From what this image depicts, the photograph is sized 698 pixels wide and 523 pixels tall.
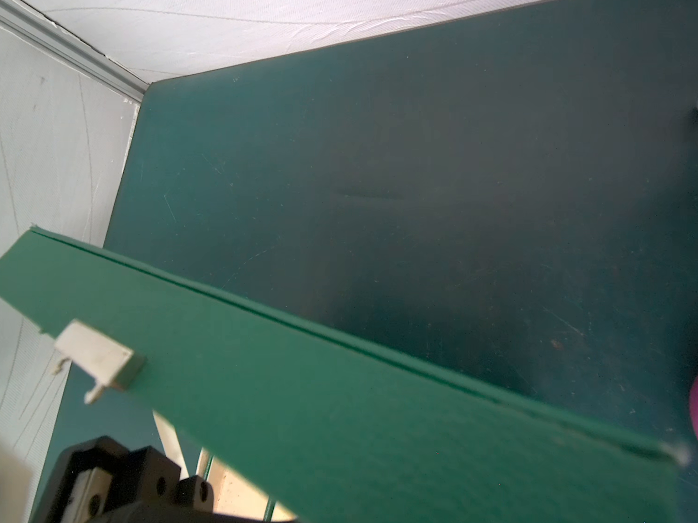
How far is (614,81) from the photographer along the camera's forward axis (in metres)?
0.226

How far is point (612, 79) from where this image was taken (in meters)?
0.227

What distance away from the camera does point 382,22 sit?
31.9 cm

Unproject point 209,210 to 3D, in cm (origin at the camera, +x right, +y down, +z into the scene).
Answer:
(-17.9, -6.2, 40.2)

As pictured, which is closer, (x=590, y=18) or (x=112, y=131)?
(x=590, y=18)

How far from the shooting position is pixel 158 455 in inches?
4.27

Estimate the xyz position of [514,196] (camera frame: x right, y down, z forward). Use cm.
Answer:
(13.0, -4.8, 24.4)

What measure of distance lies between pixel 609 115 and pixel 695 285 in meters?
0.121

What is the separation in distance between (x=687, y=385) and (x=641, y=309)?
4.4 cm

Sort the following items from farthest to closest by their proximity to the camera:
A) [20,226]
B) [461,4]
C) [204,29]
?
[20,226] → [204,29] → [461,4]

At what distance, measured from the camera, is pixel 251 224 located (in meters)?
0.364

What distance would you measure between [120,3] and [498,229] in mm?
495

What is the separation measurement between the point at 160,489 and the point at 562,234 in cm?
26.2

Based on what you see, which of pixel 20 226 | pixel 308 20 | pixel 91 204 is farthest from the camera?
pixel 91 204

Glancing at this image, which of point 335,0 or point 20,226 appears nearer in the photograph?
point 335,0

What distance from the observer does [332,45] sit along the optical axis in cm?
36.1

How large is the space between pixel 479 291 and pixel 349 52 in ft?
0.919

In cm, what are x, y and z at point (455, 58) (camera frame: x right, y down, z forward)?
(9.9, -17.7, 28.7)

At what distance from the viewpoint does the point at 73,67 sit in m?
0.480

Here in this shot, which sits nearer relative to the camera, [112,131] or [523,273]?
[523,273]

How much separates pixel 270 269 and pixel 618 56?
342 millimetres

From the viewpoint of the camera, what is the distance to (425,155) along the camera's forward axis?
283mm

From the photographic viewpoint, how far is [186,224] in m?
0.418
